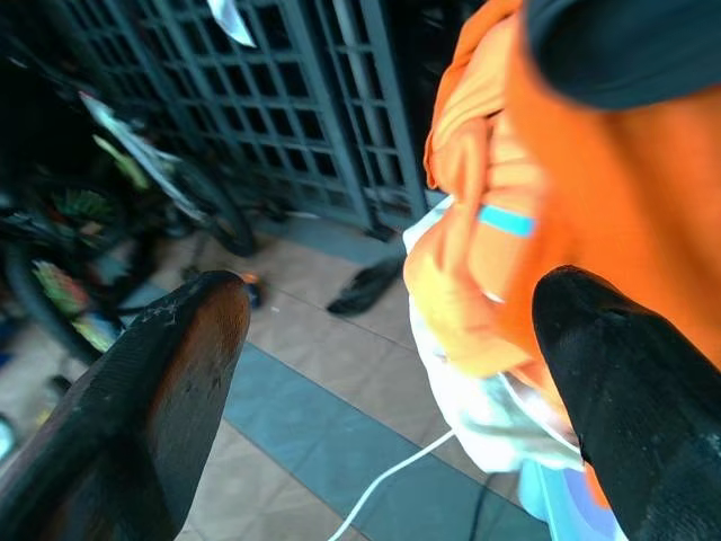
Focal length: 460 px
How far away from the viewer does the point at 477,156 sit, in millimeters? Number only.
217
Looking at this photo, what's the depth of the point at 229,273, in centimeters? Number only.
9.4
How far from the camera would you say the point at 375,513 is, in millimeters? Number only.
813
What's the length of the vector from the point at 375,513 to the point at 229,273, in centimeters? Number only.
84.1
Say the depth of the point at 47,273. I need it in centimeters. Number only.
109.8
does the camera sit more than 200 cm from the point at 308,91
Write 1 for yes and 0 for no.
0
